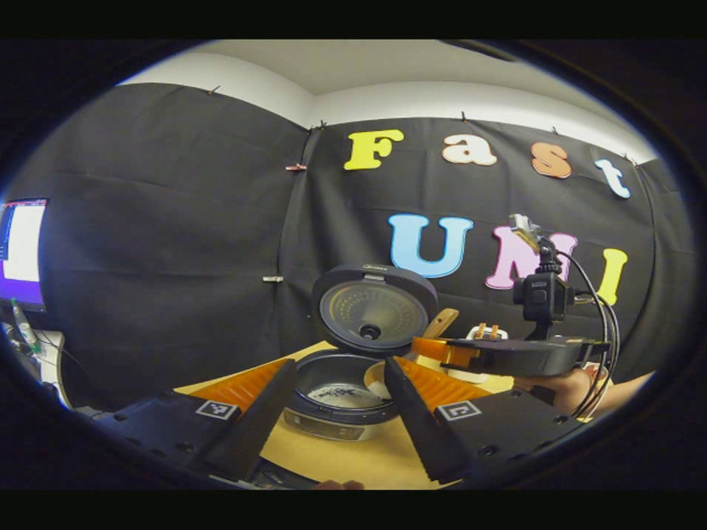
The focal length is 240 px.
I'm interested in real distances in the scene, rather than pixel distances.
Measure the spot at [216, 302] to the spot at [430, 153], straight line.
Roughly 130.2 centimetres.
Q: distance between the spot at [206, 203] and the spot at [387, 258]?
approx 87.8 centimetres
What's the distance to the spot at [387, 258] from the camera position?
The camera is 105.0 centimetres from the spot at [387, 258].
